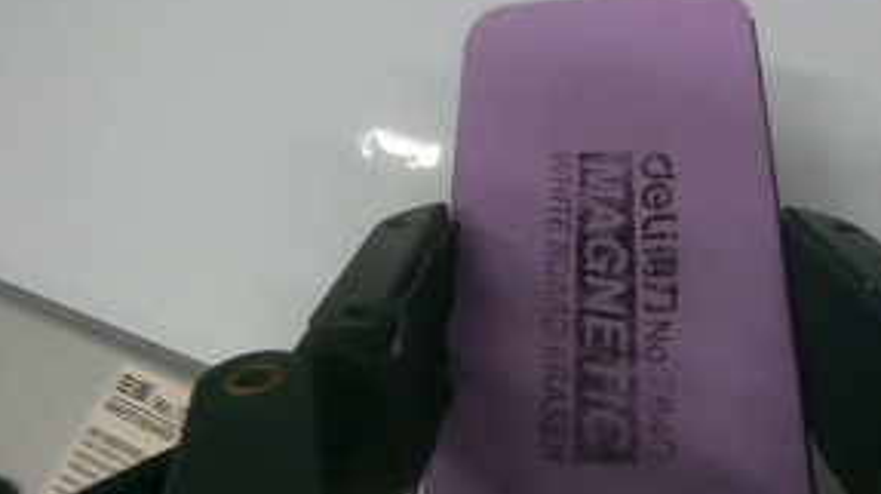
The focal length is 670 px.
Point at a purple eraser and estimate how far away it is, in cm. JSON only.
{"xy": [621, 480], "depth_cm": 7.8}
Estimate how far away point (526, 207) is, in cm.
9.3
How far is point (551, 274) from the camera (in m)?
0.089
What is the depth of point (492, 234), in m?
0.092
